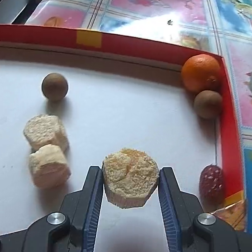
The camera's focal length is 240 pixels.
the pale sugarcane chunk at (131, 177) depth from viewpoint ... 11.2 centimeters.
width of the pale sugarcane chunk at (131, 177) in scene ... 2.6 centimeters.
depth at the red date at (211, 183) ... 14.3 centimeters.
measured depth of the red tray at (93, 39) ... 20.9 centimeters.
